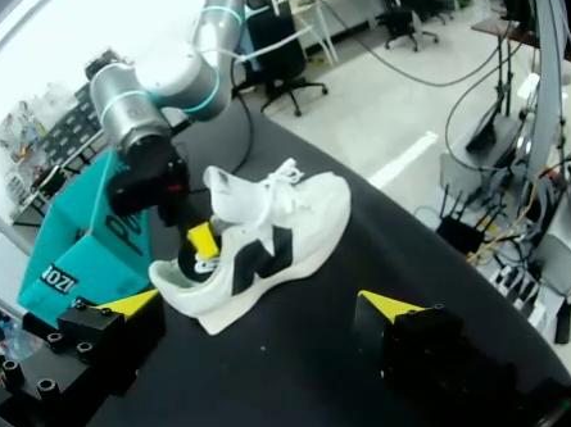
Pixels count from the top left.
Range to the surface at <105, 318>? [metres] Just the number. 0.06
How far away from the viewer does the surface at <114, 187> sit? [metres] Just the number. 0.28
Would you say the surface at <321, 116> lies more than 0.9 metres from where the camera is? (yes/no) yes
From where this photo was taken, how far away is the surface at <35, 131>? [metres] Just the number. 2.07
